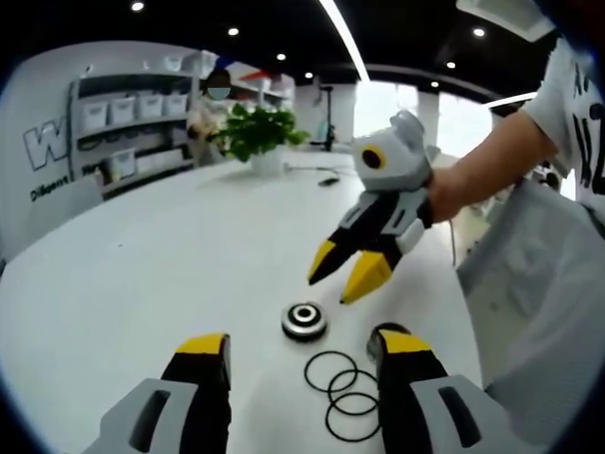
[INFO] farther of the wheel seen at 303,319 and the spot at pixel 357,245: The spot at pixel 357,245.
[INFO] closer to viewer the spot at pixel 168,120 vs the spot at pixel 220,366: The spot at pixel 220,366.
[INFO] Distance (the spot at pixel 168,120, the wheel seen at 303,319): 240.7 cm.
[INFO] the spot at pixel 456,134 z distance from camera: 341.6 cm.
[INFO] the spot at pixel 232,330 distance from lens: 18.0 cm.
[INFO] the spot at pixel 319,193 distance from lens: 60.4 cm.
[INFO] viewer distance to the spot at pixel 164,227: 39.1 cm.
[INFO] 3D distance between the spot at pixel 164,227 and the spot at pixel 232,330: 32.9 cm.
